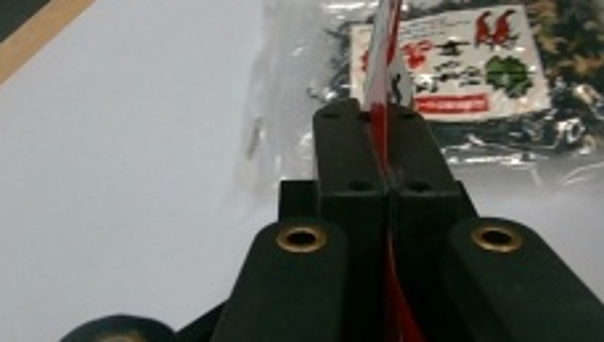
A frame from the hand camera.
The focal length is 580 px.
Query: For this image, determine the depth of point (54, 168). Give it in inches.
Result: The depth is 16 in.
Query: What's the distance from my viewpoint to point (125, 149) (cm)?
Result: Somewhere near 41 cm.
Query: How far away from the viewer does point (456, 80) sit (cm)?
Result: About 36 cm from the camera.
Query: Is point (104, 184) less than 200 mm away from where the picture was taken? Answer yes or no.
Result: no
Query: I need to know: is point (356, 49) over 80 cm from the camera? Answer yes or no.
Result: no
